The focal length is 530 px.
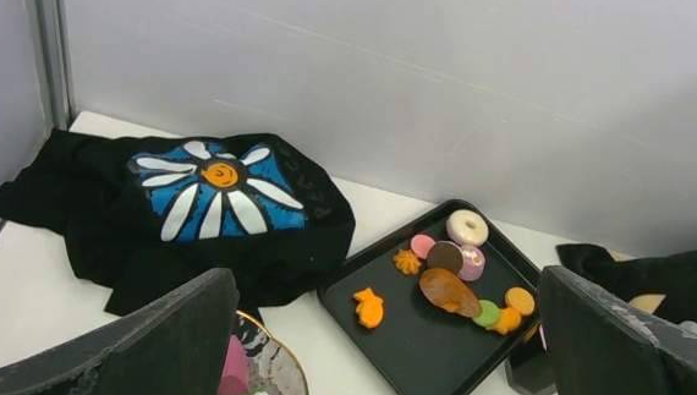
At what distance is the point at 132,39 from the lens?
71.4 centimetres

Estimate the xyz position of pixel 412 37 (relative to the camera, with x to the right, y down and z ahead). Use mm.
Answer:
(83, -204, 676)

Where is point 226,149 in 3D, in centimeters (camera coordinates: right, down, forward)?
(-16.1, -6.3, 72.5)

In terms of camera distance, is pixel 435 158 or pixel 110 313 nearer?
pixel 110 313

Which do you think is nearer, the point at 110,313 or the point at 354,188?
the point at 110,313

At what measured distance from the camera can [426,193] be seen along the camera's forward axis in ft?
2.856

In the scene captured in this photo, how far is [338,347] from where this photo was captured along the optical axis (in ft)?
2.188

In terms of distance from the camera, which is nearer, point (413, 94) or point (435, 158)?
point (413, 94)

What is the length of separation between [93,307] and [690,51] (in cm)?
79.7

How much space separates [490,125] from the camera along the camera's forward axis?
0.763 meters

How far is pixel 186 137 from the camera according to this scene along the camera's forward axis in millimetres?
754

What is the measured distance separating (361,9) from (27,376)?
0.634 meters

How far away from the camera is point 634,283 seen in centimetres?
77.6

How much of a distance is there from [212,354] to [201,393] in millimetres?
10

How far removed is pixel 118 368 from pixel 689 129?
0.851 metres

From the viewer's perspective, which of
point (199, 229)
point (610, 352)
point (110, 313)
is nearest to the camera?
point (610, 352)

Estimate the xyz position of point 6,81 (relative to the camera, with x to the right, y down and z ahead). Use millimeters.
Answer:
(-399, -136, 655)

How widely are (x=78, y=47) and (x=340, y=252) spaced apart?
0.438 metres

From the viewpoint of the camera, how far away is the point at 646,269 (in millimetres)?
776

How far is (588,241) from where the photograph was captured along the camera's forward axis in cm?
92.3

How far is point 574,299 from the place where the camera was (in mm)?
117

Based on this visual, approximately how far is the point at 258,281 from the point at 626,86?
555 millimetres

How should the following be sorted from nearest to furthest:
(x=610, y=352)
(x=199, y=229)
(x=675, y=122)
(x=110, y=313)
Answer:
(x=610, y=352) → (x=110, y=313) → (x=199, y=229) → (x=675, y=122)
